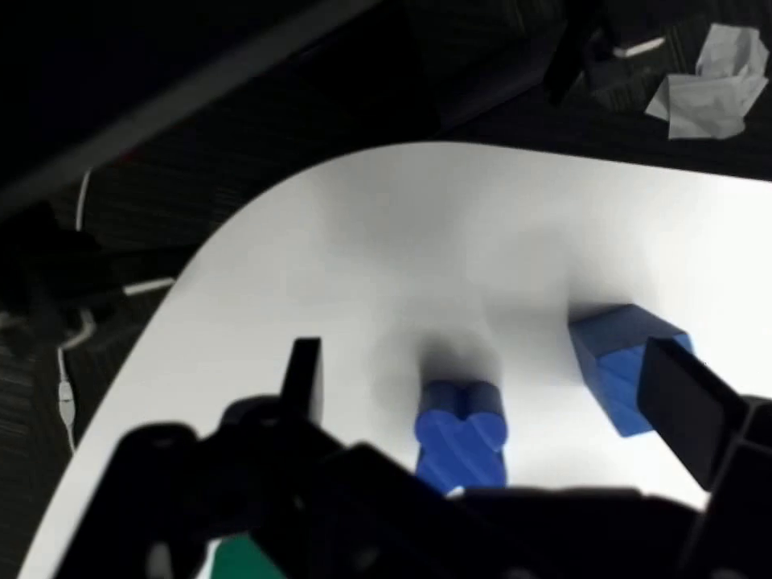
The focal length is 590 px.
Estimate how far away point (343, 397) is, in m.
0.28
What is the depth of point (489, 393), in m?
0.25
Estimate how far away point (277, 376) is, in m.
0.28
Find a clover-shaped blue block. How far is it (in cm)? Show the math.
Pixel: (461, 423)
Endpoints: (416, 437), (506, 437)
Span in the image = 506 - 416 = 90 px
True span ≈ 3.5 cm
Distance = focal length * true span / span in the image = 590 * 3.5 / 90 = 22.9 cm
